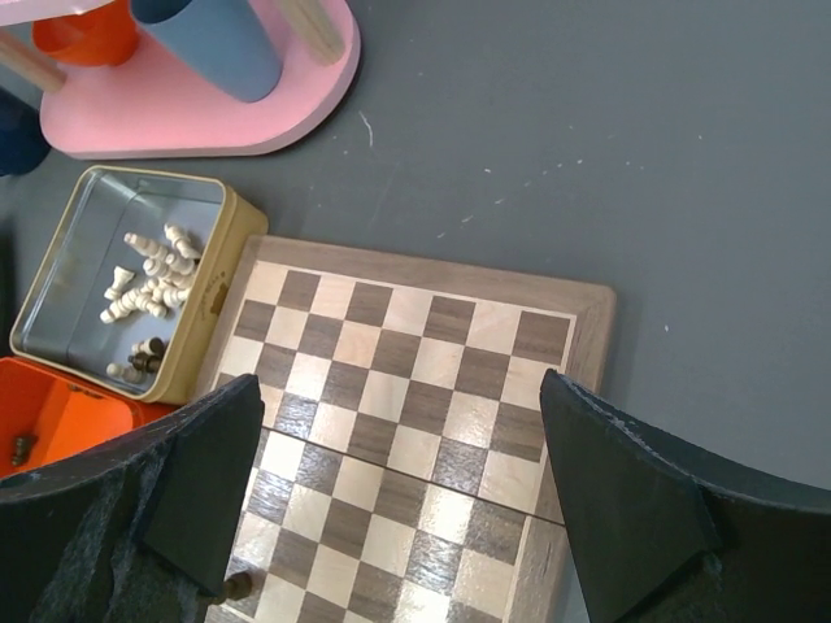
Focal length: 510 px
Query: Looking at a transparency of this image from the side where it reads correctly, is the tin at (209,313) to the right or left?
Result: left
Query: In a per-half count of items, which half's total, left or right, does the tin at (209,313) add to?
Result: left
